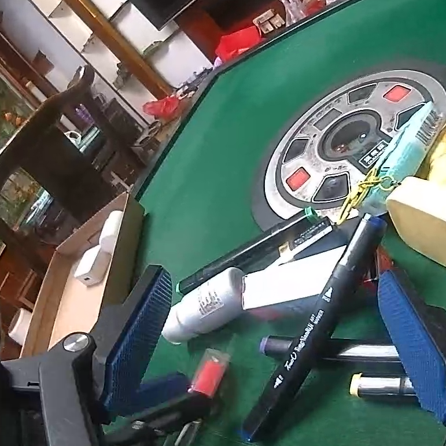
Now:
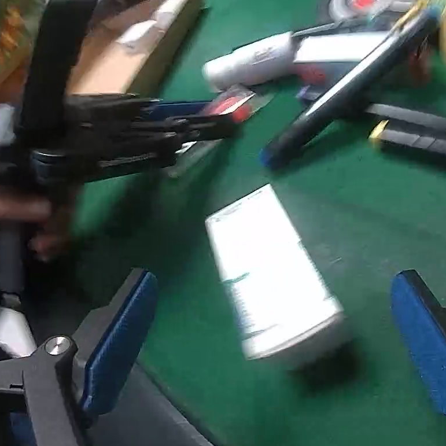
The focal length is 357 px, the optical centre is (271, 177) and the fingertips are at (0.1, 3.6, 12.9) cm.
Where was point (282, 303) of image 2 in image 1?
out of view
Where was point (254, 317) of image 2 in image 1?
out of view
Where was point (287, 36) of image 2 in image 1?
[228, 274]
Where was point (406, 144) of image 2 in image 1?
[390, 394]
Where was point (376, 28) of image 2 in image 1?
[319, 232]
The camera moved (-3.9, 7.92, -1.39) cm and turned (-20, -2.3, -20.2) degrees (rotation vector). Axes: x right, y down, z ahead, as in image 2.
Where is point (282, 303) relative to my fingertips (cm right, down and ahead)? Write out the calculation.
Match in image 1: out of view, so can't triangulate
Depth ≈ 12.4 cm
Right of the camera ≈ 0.4 cm
Down from the camera ≈ 4.6 cm
From the fingertips = (right, down, depth) - fingertips = (0.4, 4.6, 12.4) - (0.1, 3.6, 12.9) = (0.3, 1.0, -0.5) cm
If I closed now, would that point be between the fingertips? yes
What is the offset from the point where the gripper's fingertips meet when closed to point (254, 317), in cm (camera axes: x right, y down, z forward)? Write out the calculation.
Match in image 1: out of view, so can't triangulate
Depth ≈ 12.4 cm
Right of the camera ≈ -0.6 cm
Down from the camera ≈ 5.2 cm
From the fingertips = (right, down, depth) - fingertips = (-0.6, 5.2, 12.4) - (0.1, 3.6, 12.9) = (-0.7, 1.6, -0.5) cm
If I closed now, would that point be between the fingertips? maybe
